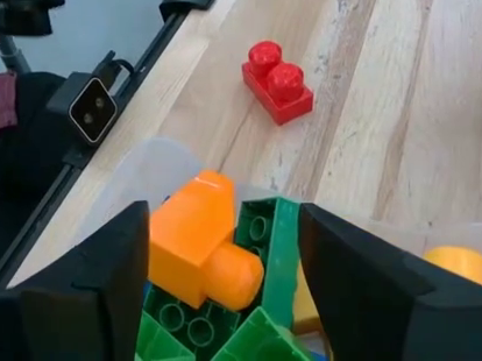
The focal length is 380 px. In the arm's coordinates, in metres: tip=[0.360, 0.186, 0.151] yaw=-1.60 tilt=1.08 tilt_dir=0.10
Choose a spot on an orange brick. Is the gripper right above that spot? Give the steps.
Orange brick: pixel (201, 252)
Going straight down, the gripper lands at: (256, 302)
Offset right in the image ≈ -0.021 m
Offset up in the image ≈ 0.018 m
Image right, in the arm's axes = (cos(yaw), sin(yaw)) = (cos(-1.60), sin(-1.60)) = (-0.029, -1.000)
Image up, in the arm's axes = (-sin(yaw), cos(yaw)) = (1.000, -0.029)
Move = offset right · image right + offset up · image up = -0.021 · (-0.029, -1.000) + 0.018 · (1.000, -0.029) = (0.019, 0.020) m
Target = tip + move = (0.360, 0.186) + (0.019, 0.020) = (0.379, 0.206) m
Distance to move = √(0.019² + 0.020²) = 0.028 m
Lined up (within 0.02 m)? 0.028 ≥ 0.02, so no
